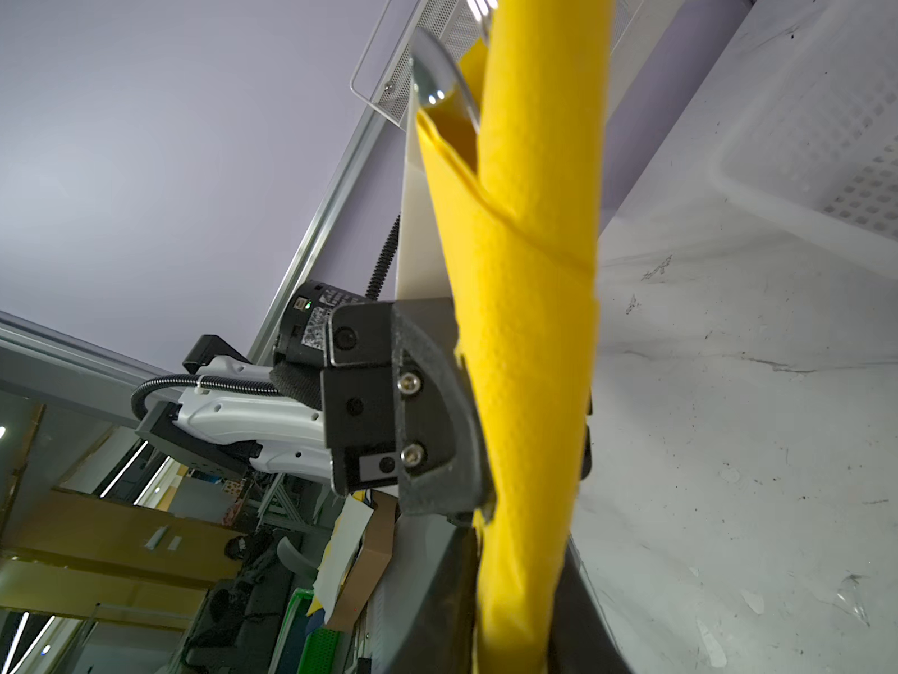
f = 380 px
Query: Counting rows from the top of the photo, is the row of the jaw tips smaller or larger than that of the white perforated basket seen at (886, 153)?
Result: larger
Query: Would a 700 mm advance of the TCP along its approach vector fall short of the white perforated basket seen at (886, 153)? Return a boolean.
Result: false
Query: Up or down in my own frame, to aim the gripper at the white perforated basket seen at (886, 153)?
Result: up
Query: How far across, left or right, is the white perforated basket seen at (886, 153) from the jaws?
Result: right 334 mm
